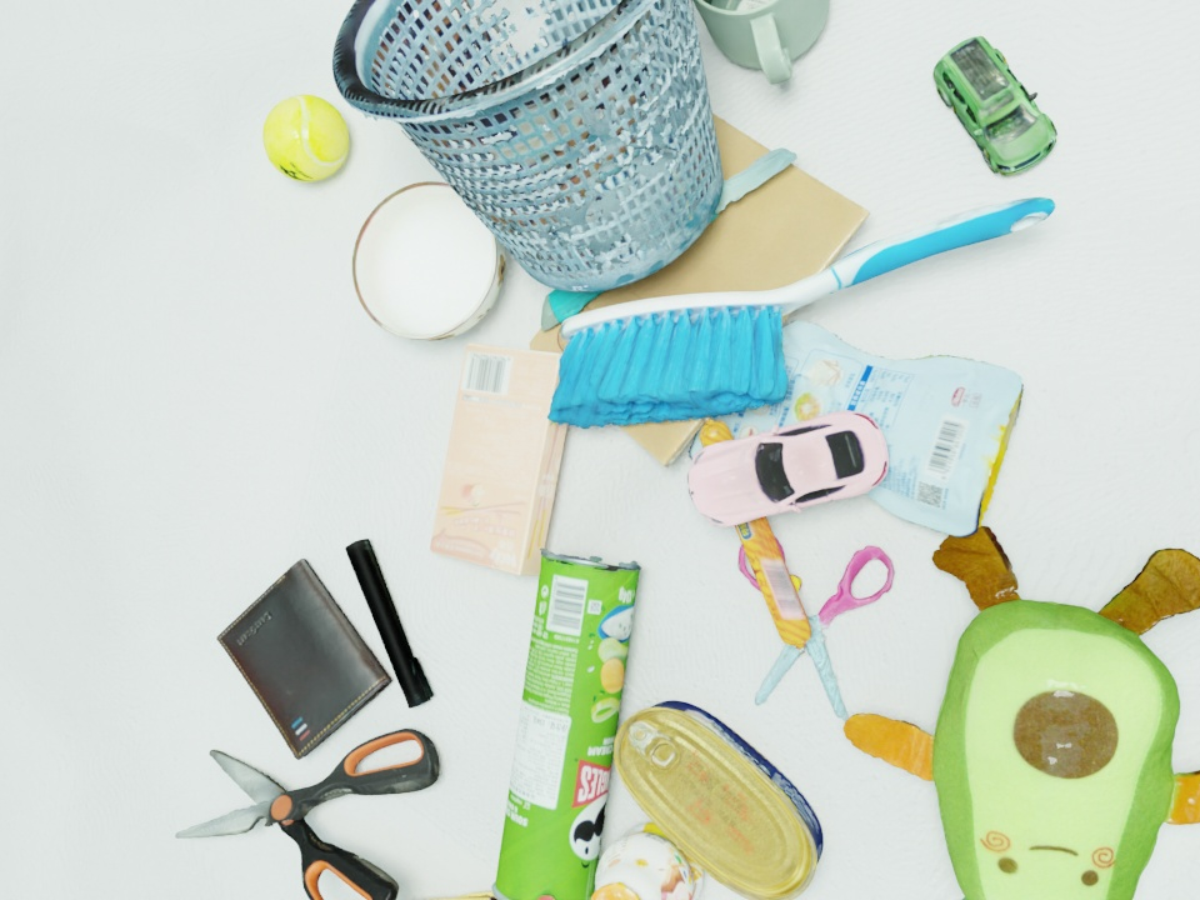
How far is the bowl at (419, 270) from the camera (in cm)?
83.8
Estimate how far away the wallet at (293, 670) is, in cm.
88.3
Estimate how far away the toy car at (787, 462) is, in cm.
70.7
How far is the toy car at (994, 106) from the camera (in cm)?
71.4
